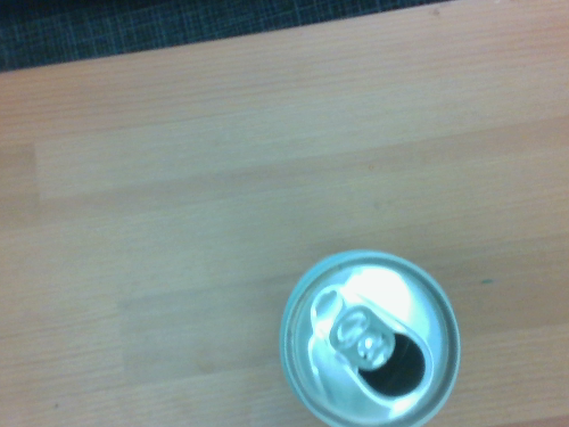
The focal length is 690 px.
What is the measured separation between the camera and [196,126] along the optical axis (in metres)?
0.353

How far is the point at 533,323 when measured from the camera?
34.0cm

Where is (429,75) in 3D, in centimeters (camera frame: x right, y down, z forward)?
(7.4, -7.0, 35.4)

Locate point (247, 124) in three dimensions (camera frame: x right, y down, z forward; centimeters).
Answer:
(-1.9, -4.5, 35.3)

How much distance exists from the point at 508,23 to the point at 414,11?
0.047m

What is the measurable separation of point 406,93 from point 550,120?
72 mm

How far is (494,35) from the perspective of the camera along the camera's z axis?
0.356 metres

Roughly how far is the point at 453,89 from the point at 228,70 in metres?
0.115

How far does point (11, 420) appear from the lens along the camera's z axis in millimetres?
339

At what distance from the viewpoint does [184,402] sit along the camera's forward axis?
33.9 centimetres

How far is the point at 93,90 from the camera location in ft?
1.169

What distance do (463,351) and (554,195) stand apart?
0.294 ft

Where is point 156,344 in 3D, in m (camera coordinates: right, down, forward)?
(-0.064, 0.065, 0.342)

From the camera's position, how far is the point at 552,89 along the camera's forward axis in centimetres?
35.3

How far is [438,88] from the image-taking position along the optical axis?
1.160 ft

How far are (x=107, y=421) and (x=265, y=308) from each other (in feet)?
0.313

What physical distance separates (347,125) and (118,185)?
0.395 feet

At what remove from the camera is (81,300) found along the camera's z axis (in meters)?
0.345
